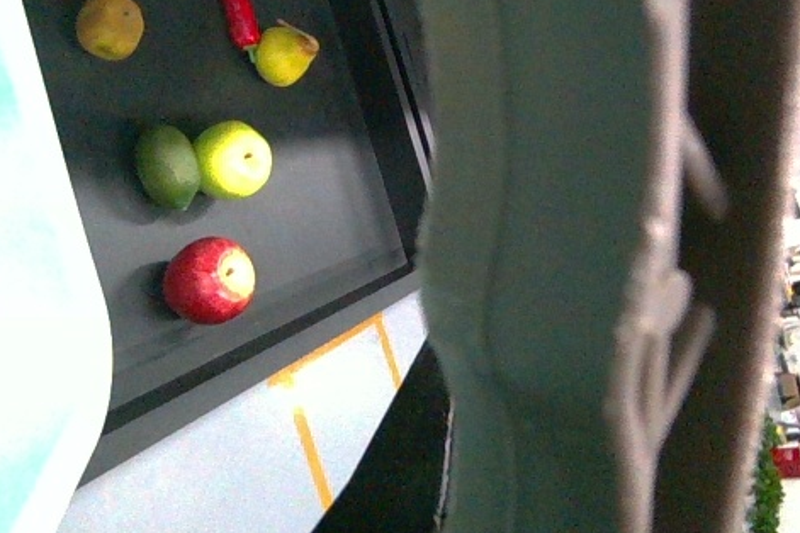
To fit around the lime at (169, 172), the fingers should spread 5cm.
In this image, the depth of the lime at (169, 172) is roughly 61cm.
